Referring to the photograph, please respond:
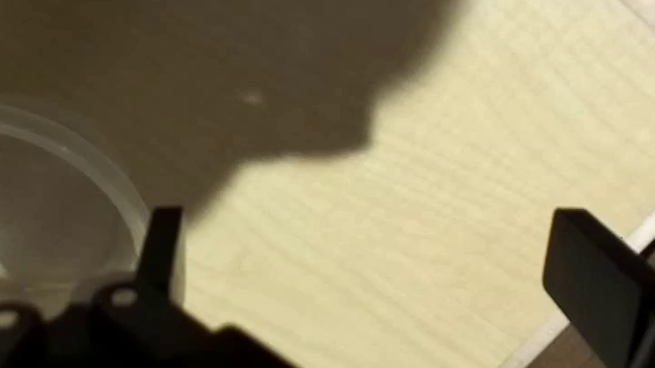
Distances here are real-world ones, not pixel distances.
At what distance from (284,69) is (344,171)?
0.062 meters

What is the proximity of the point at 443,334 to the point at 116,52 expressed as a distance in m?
0.244

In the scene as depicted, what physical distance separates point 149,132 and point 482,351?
9.34 inches

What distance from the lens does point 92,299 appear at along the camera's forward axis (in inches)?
4.37

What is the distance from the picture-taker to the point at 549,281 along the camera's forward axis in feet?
0.555

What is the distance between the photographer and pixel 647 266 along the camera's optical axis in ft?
0.453

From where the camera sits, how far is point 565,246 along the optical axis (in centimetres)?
16.1

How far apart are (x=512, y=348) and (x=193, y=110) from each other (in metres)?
0.241

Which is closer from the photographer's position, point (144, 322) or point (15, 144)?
point (144, 322)

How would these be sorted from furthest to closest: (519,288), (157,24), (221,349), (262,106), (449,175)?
1. (519,288)
2. (449,175)
3. (262,106)
4. (157,24)
5. (221,349)

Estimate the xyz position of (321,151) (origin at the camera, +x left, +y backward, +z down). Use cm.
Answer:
(0.4, -33.1, -1.6)

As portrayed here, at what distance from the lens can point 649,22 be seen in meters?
0.338

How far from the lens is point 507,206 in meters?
0.369

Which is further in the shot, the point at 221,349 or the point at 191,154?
the point at 191,154

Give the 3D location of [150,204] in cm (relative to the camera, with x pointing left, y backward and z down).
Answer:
(8.8, -32.4, 1.0)

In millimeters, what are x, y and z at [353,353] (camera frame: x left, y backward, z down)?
(-14, -394, 97)

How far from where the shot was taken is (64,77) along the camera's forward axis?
0.288 meters

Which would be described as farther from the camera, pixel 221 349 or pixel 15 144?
pixel 15 144

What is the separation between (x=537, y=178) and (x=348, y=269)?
0.355ft

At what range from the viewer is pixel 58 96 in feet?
0.953

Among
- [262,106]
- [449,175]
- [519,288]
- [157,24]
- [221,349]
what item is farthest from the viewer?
[519,288]

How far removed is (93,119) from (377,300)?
18.4 cm

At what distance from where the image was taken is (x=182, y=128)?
1.018 feet
